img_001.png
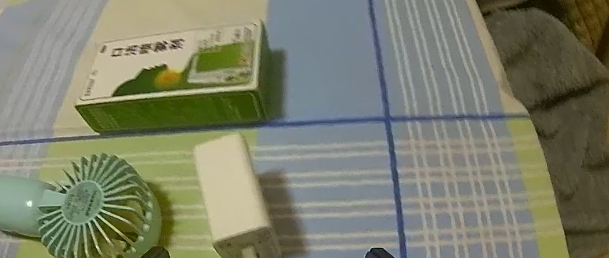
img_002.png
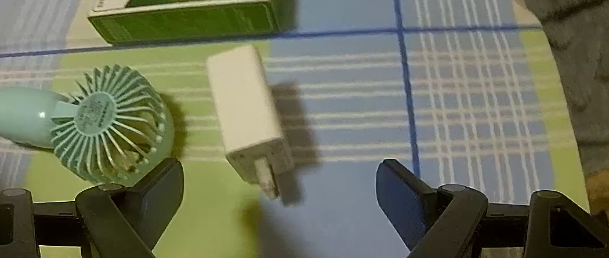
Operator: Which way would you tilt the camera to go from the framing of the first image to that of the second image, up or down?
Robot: down
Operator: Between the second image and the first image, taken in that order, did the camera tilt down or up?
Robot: up
